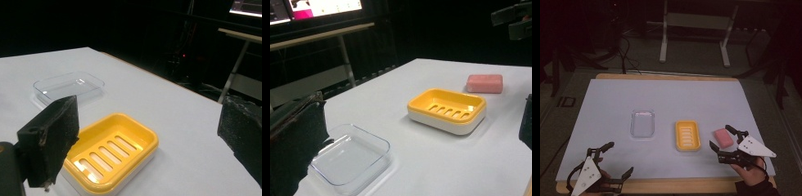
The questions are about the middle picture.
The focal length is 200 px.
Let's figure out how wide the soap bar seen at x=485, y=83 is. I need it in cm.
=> roughly 4.4 centimeters
